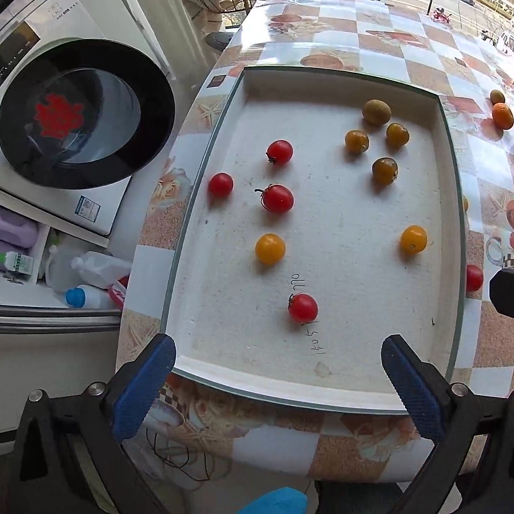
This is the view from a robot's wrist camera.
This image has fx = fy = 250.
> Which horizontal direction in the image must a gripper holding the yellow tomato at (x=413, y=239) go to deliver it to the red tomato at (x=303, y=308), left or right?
Left.
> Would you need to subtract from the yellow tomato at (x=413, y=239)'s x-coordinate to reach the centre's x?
Yes.
